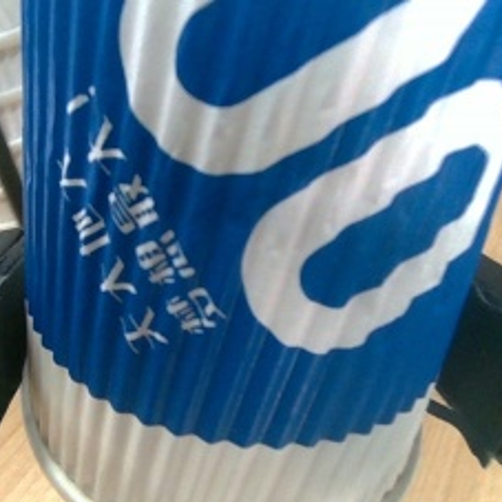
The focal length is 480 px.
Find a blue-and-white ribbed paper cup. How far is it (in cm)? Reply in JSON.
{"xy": [270, 138], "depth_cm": 4.9}
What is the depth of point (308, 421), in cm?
6.2
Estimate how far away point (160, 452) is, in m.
0.066
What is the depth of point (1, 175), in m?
0.144
